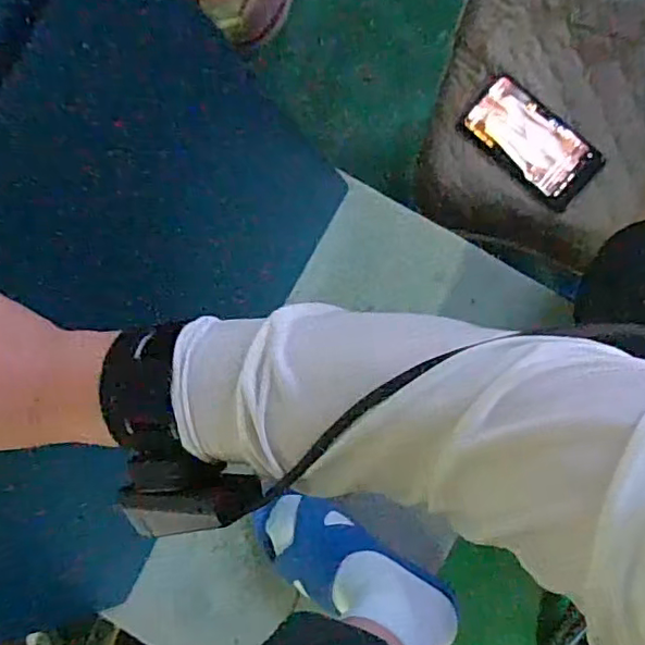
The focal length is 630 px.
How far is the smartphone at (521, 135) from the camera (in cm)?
74.7
